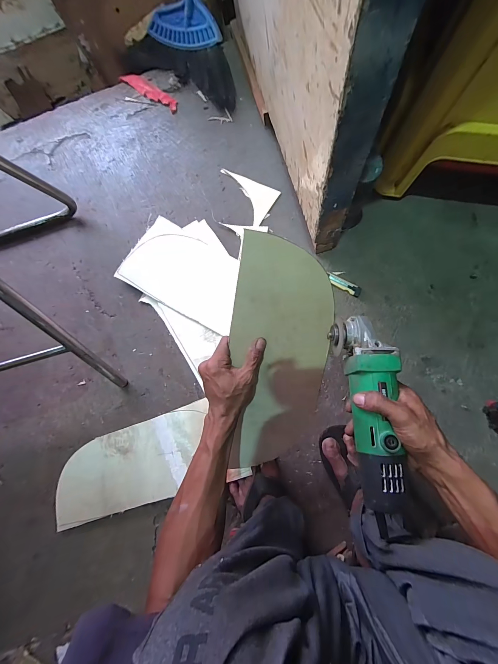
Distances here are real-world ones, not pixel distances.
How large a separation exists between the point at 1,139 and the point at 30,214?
0.206 meters

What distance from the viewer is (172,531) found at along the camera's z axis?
354mm

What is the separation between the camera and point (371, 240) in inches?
23.93

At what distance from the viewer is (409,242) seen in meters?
0.587

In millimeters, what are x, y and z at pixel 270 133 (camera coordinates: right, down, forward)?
(50, -462, 643)

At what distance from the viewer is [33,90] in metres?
0.867

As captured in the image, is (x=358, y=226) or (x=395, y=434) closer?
(x=395, y=434)

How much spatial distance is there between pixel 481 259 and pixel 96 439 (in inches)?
35.28

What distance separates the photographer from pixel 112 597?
563 mm

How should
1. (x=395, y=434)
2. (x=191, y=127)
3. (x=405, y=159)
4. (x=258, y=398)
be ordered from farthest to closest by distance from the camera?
(x=191, y=127) > (x=405, y=159) > (x=258, y=398) > (x=395, y=434)

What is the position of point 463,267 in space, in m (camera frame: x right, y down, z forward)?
(0.445, -0.134, 0.574)

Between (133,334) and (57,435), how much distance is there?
0.926ft

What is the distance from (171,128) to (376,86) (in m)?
0.607

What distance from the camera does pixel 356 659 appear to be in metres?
0.297

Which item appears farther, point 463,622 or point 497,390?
point 497,390

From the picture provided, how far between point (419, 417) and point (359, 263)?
38.3 cm

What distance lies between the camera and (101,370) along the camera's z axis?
1.841 ft

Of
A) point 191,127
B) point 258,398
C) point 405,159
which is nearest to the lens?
point 258,398

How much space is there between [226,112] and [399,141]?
0.418 metres

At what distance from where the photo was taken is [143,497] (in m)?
0.570

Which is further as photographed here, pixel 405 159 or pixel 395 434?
pixel 405 159

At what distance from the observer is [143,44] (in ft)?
2.396

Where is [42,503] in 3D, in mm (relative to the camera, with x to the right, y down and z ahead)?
(-435, 361, 583)
